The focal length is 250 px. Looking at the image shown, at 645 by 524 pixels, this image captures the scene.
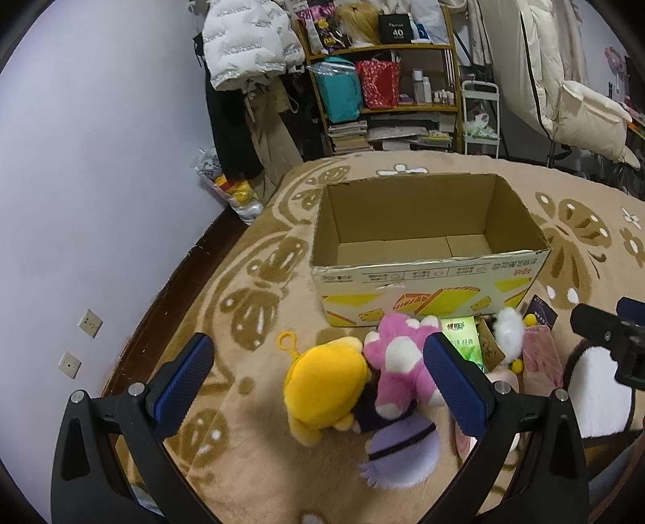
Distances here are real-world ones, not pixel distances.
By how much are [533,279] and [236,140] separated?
113.7cm

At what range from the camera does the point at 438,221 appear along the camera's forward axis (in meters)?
0.327

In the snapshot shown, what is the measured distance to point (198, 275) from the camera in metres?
1.168

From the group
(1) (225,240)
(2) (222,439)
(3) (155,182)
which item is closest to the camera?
(2) (222,439)

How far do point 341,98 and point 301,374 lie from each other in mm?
1129

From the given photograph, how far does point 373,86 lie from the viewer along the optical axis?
3.003ft

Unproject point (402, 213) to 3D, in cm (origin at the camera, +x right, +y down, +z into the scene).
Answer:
(11.3, -6.9, 32.4)

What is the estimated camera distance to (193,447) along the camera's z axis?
0.210 meters

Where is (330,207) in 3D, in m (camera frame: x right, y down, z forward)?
(0.015, -0.074, 0.322)

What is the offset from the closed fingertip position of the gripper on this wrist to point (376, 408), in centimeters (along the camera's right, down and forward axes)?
(4.4, 7.6, 3.2)

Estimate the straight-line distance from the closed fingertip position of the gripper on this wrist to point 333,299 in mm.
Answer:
114

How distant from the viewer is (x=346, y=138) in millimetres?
1120

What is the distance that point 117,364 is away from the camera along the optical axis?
728mm

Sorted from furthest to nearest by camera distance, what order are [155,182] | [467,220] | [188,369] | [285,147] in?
[285,147], [155,182], [467,220], [188,369]

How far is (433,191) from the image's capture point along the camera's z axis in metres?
0.292

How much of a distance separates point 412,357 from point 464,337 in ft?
0.246

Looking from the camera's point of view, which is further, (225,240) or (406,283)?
(225,240)

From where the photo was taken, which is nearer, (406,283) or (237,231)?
(406,283)

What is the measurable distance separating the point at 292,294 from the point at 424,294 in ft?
0.596

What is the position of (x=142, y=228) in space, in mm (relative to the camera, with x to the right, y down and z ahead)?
(-762, -149, 868)

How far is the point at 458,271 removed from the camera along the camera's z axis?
0.195 m

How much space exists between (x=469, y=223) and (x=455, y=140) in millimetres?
1028

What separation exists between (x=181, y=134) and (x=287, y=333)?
45.54 inches

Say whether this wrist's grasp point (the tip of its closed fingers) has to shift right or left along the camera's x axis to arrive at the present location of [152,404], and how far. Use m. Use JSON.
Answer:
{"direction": "left", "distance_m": 0.052}

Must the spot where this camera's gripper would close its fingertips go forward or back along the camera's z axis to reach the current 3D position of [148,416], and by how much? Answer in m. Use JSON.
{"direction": "back", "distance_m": 0.077}

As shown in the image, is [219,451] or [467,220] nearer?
[219,451]

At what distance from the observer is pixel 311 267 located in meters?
0.215
